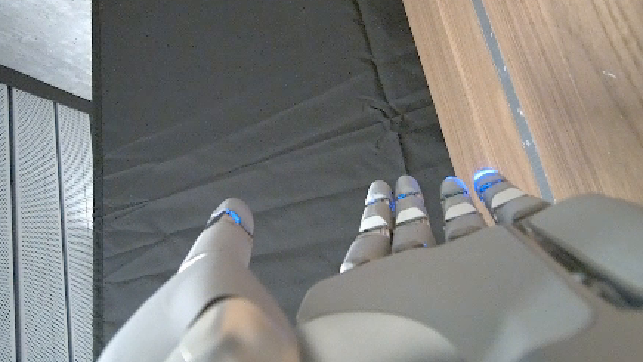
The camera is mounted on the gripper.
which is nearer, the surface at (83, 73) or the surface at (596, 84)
The surface at (596, 84).
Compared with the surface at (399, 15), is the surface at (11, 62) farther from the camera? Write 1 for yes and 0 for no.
1
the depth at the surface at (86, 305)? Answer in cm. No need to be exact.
155 cm.
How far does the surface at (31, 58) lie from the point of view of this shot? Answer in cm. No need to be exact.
139 cm.
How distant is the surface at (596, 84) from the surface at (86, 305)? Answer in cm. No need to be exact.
195 cm.
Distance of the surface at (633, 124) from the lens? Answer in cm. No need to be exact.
15 cm.
